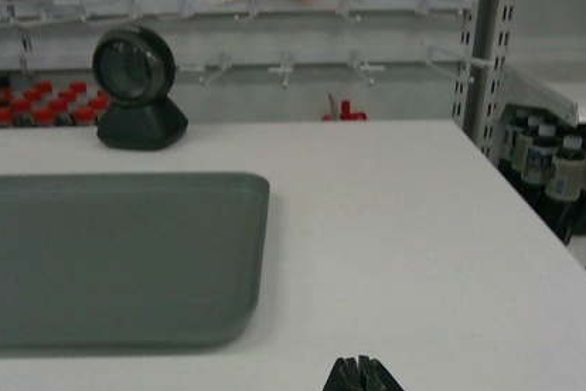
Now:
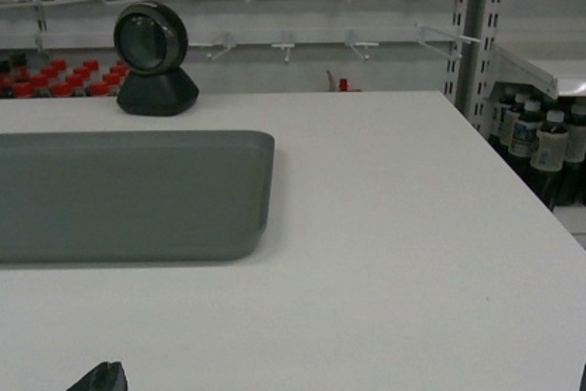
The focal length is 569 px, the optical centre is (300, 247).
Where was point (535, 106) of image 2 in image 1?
[550, 131]
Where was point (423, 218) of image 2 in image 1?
[444, 286]
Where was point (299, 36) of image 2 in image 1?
[299, 56]
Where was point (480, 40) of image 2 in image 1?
[490, 61]
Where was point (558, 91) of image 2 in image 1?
[578, 118]
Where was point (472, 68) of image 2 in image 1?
[481, 89]
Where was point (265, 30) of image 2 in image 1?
[262, 50]
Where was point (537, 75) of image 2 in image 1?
[553, 99]
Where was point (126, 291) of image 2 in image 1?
out of view
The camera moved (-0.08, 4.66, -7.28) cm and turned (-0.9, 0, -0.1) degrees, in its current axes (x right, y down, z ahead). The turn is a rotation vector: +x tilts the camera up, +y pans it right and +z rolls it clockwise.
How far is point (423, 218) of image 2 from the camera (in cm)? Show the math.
In image 1: (444, 286)
Lens distortion: small
With the camera's turn undone = (444, 286) rotated by (0.9, 0, 0.1) degrees = (444, 277)
Shift in y = 277 − 218 = 59 px
Pixels from centre = 277 − 247 = 30 px
Depth = (focal length × move down − pixels from centre × move ahead) ÷ shift = (569 × 4.66 − 30 × (-7.28)) ÷ 59 = (2651.54 − (-218.4)) ÷ 59 = 2869.94 ÷ 59 = 48.6 cm
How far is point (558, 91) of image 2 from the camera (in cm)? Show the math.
In image 1: (578, 118)
Lens distortion: small
With the camera's turn undone = (578, 118) rotated by (0.9, 0, 0.1) degrees = (579, 109)
Shift in x = 579 − 558 = 21 px
Pixels from centre = 579 − 300 = 279 px
Depth = (focal length × move right − pixels from centre × move ahead) ÷ shift = (569 × (-0.08) − 279 × (-7.28)) ÷ 21 = (-45.52 − (-2031.12)) ÷ 21 = 1985.6 ÷ 21 = 94.6 cm
